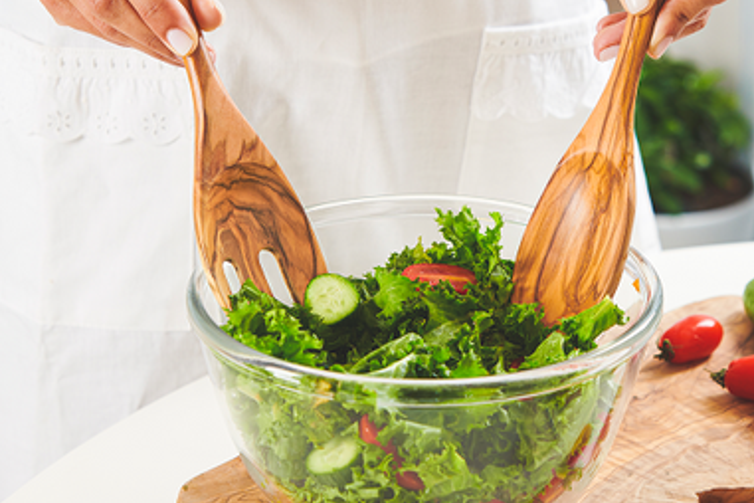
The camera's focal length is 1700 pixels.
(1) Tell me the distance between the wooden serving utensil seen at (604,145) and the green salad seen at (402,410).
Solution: ~20.6 cm
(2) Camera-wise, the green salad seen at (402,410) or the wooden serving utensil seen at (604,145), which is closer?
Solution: The closer one is the green salad.
